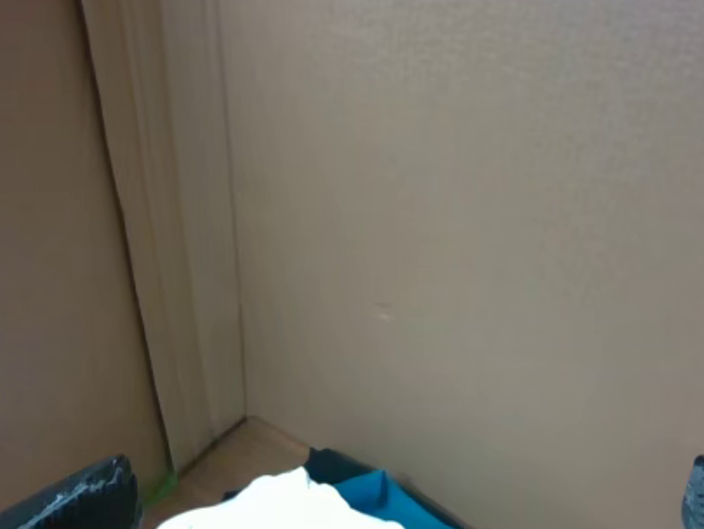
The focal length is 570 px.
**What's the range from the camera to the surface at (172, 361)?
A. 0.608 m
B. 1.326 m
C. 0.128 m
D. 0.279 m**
A

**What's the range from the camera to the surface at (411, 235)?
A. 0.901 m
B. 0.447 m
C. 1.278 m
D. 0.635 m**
B

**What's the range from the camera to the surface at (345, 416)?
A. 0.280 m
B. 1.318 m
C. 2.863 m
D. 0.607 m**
D

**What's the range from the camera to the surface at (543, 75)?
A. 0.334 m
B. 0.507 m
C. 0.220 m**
A

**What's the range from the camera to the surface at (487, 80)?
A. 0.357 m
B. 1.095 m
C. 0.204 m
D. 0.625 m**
A

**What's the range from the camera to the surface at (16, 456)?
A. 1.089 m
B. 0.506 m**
B

